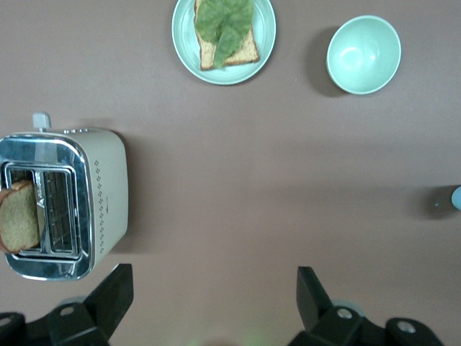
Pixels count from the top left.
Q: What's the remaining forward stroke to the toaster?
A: Counting only the direction the gripper points, the toaster is ahead of the jaw tips by 270 mm.
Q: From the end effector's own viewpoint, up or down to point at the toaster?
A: Pointing the TCP at the toaster means moving it in the image up.
